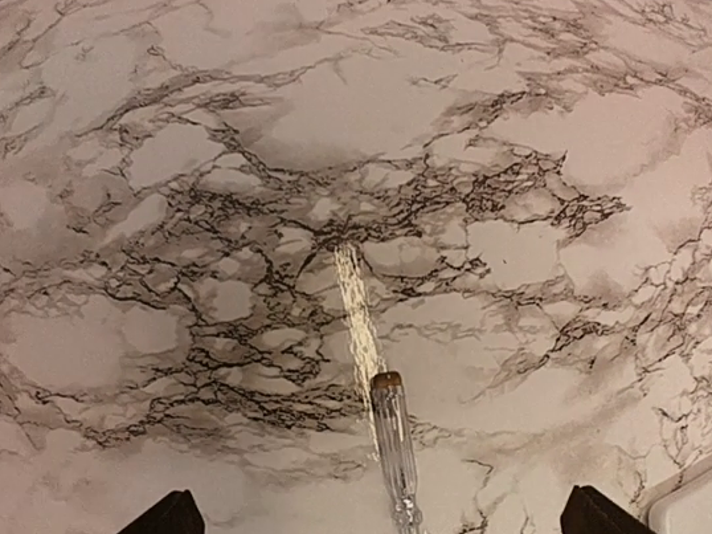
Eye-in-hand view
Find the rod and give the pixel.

(x=392, y=445)

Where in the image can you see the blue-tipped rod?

Not found

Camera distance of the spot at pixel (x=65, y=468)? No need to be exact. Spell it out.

One hundred eighty millimetres

